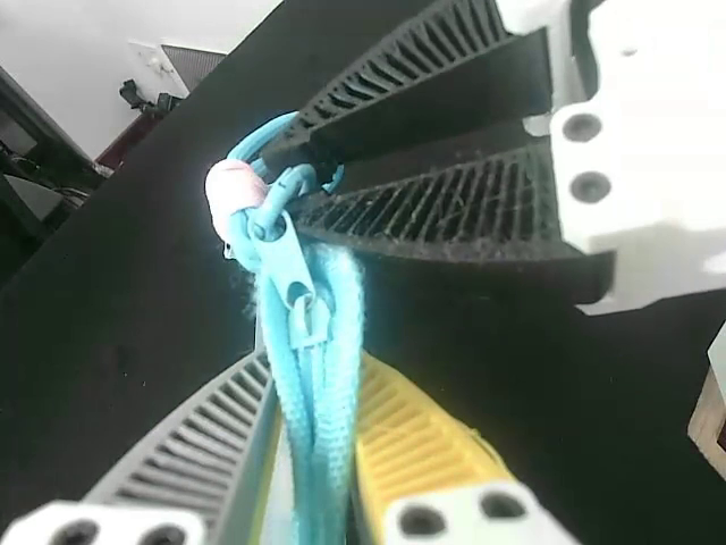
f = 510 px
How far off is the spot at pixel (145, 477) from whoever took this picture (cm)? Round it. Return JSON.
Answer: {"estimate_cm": 8}
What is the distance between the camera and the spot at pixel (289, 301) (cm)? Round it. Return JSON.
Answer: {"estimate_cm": 12}
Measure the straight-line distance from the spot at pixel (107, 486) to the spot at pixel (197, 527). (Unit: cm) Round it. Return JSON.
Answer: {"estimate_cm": 2}
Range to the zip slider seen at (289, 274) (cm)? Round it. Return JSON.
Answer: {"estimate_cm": 12}
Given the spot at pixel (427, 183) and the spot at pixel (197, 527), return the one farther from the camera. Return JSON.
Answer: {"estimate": "spot at pixel (427, 183)"}
